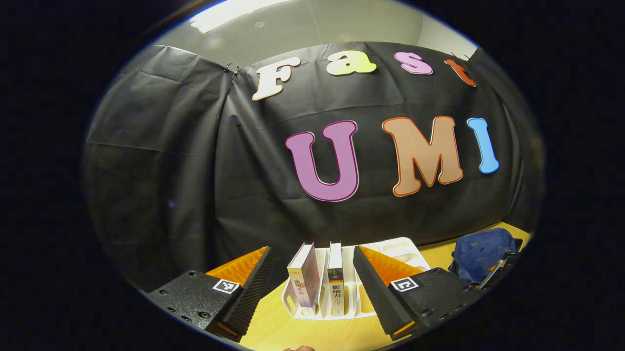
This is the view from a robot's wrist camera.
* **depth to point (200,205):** 49 cm
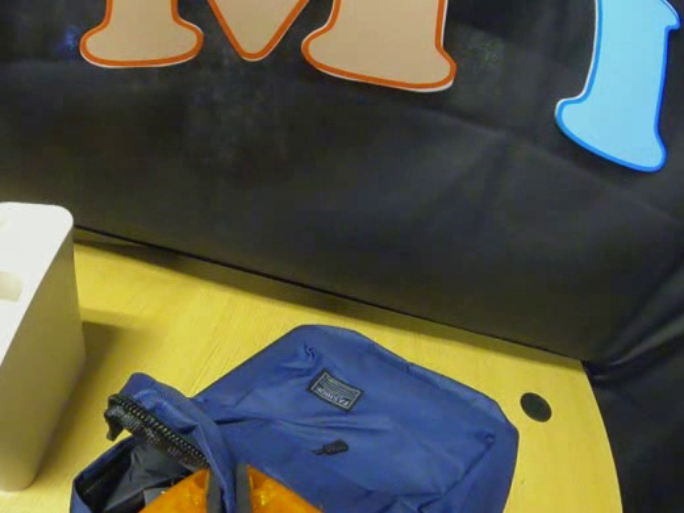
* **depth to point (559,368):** 62 cm
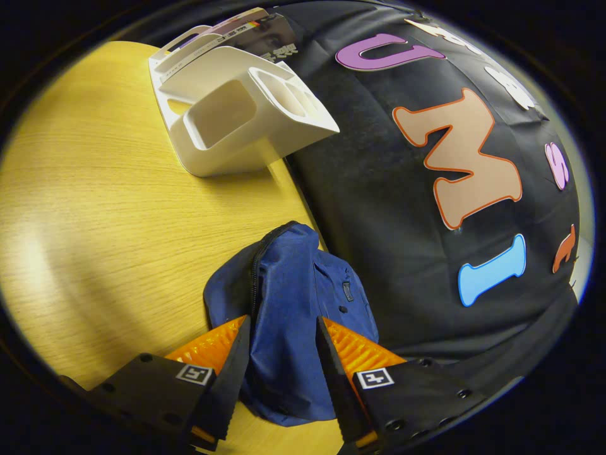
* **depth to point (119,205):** 12 cm
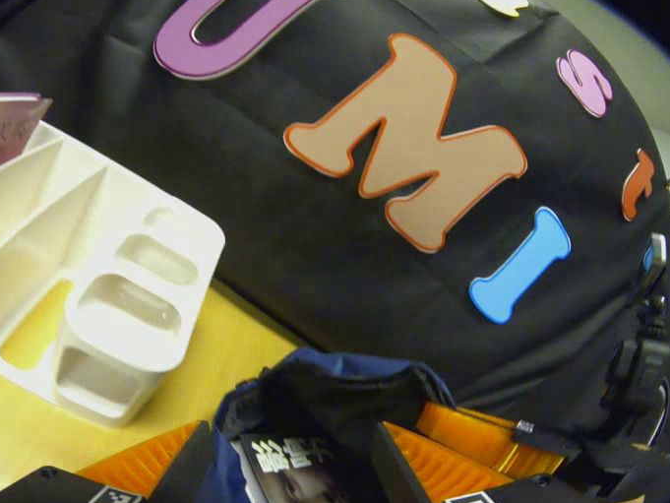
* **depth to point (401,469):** 9 cm
